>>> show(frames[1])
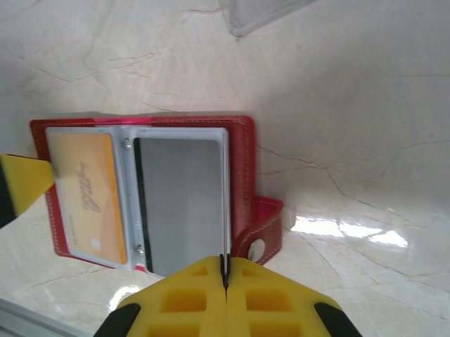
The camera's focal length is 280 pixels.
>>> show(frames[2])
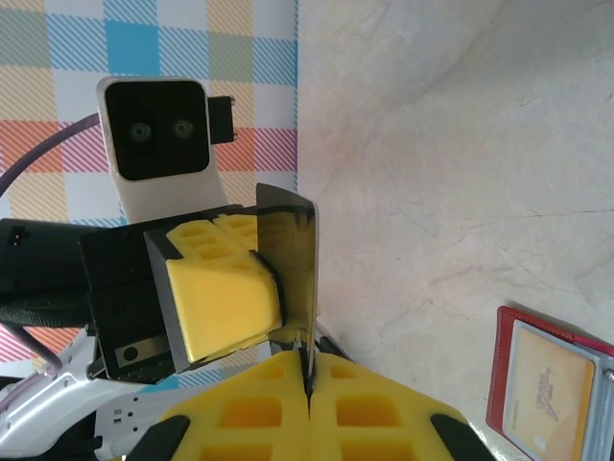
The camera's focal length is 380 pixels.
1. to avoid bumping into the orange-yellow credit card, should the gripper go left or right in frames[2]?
left
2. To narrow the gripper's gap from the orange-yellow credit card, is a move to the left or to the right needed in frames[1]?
left
